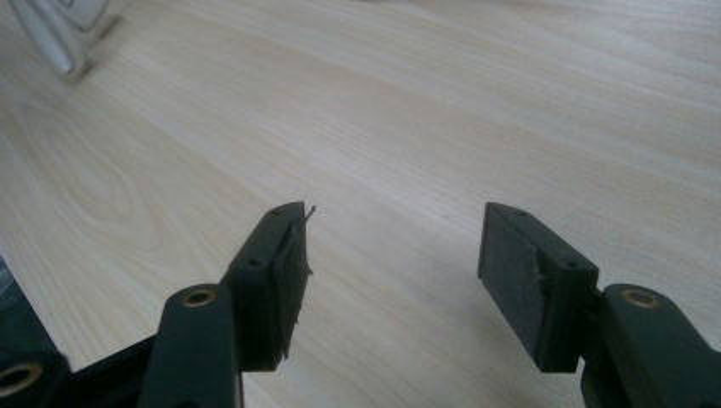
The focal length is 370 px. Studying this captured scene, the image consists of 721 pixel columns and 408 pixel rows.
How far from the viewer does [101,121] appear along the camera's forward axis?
0.776 feet

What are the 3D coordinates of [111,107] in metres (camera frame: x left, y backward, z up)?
(0.162, -0.239, 0.063)

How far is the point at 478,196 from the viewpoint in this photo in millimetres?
145

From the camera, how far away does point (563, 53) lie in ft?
0.53

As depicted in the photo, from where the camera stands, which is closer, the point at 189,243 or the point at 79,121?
the point at 189,243

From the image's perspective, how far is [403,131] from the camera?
0.551ft

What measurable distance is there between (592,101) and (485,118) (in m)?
0.04

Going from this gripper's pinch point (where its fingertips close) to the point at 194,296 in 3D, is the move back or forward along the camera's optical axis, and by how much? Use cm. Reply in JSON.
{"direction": "back", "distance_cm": 4.6}

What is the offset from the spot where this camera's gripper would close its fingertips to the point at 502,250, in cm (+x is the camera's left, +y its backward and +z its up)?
(-2.7, 2.0, -0.5)

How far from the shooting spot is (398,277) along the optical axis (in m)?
0.14

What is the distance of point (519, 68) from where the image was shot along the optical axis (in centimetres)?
16.5

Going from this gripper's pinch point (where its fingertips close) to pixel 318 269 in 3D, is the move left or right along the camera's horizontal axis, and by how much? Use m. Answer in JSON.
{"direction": "left", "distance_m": 0.026}

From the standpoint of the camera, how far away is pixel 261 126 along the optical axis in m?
0.19

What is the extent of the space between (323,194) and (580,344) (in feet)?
0.38

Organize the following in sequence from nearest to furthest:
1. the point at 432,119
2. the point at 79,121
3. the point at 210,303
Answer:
the point at 210,303
the point at 432,119
the point at 79,121

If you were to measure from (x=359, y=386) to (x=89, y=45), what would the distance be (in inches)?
12.57

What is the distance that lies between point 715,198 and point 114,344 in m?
0.24

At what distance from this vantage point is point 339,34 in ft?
0.68

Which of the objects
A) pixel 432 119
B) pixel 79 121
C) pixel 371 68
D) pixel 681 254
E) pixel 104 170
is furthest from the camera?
pixel 79 121

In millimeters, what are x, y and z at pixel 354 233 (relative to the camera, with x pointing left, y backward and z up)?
(2, -153, -12)

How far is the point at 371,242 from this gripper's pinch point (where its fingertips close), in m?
0.04

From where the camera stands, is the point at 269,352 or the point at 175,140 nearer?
the point at 269,352

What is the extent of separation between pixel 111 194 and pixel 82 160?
0.142ft

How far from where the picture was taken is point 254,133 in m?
0.19

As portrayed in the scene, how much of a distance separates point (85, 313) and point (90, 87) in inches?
6.61

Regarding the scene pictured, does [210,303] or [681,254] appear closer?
[210,303]

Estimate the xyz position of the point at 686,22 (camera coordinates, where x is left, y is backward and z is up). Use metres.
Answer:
(-0.135, -0.152, 0.075)
